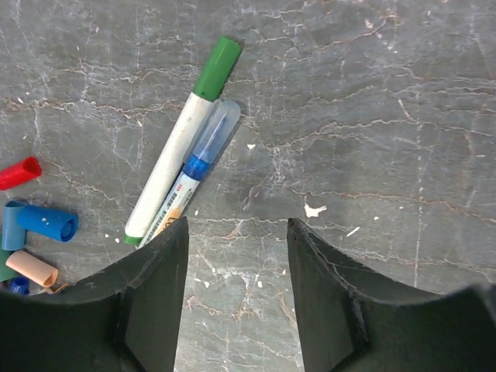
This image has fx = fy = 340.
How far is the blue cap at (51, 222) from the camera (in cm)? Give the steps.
Actual size ≈ 3.5 cm
Edge pixels: (18, 213), (76, 230)
Size in the image = √((76 − 18)² + (230 − 213)²) = 60 px
Distance = focal length × actual size / size in the image = 340 × 3.5 / 60 = 19.8 cm
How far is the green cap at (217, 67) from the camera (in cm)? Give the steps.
Actual size ≈ 3.1 cm
Edge pixels: (202, 98), (231, 39)
Size in the image = √((231 − 202)² + (98 − 39)²) = 66 px
Distance = focal length × actual size / size in the image = 340 × 3.1 / 66 = 16.0 cm
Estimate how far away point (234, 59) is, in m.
0.16
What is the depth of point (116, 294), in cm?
6.7
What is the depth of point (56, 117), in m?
0.20
